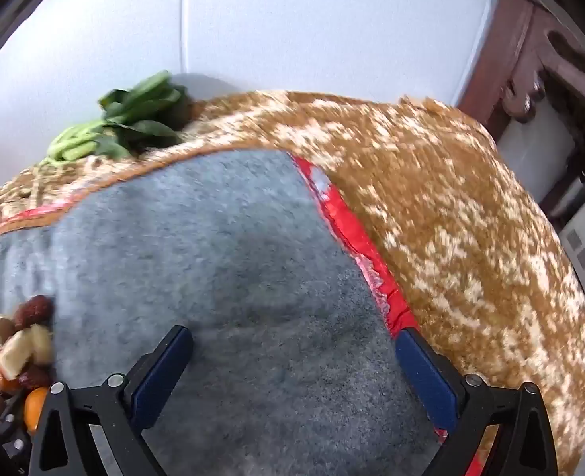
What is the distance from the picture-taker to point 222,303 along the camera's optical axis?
11.1cm

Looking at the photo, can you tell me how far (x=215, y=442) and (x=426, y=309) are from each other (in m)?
0.12

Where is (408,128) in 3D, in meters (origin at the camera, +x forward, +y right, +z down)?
(0.214, 0.118, -0.114)

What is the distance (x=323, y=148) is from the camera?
19.7 cm

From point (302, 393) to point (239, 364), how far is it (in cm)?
3.0

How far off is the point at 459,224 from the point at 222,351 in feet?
0.56

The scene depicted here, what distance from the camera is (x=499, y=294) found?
0.11 m

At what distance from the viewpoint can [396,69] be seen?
24.1 cm

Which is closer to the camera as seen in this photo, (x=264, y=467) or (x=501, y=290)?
(x=264, y=467)

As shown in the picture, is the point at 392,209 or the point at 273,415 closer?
the point at 273,415

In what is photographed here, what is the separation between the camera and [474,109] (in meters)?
0.25

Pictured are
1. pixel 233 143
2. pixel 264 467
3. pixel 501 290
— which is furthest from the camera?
pixel 233 143

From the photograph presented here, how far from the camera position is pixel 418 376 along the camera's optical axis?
0.07m

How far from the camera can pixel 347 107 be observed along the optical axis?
0.24 meters

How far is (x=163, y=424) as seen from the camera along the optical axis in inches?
2.89

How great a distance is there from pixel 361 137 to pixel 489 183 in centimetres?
13.2

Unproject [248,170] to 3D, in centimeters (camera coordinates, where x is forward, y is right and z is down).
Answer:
(14.7, -2.7, -4.2)

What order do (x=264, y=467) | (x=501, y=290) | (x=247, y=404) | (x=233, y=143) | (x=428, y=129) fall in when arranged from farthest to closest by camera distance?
(x=428, y=129), (x=233, y=143), (x=501, y=290), (x=247, y=404), (x=264, y=467)

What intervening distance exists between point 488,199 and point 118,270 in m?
0.28

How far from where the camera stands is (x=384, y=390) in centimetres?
8.7

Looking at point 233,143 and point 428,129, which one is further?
point 428,129

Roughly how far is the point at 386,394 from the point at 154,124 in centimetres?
25.8

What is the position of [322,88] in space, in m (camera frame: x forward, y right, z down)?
(0.255, 0.036, -0.181)
